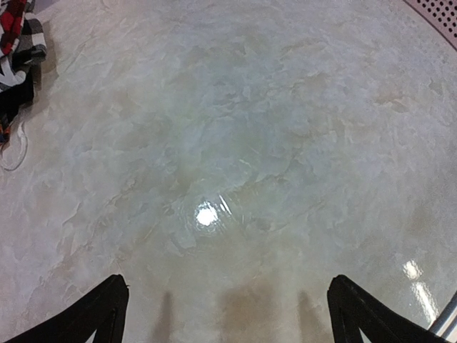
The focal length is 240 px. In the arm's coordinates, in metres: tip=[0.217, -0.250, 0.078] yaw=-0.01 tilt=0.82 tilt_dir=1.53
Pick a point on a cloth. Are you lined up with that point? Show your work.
Cloth: pixel (29, 53)
Where the gripper would land if lowered straight down: (224, 280)
Error right in the image ≈ -0.224 m
Error up in the image ≈ 0.207 m
Image right, in the arm's axes = (cos(yaw), sin(yaw)) = (cos(-0.01), sin(-0.01)) = (1.000, -0.010)
Image up, in the arm's axes = (-sin(yaw), cos(yaw)) = (0.010, 1.000)
Move = error right · image right + error up · image up = -0.224 · (1.000, -0.010) + 0.207 · (0.010, 1.000) = (-0.222, 0.209) m
New position = tip + move = (0.217, -0.250) + (-0.222, 0.209) = (-0.005, -0.041) m
Distance to move = √((-0.222)² + 0.209²) = 0.305 m
Lined up (within 0.02 m)? 0.305 ≥ 0.02, so no
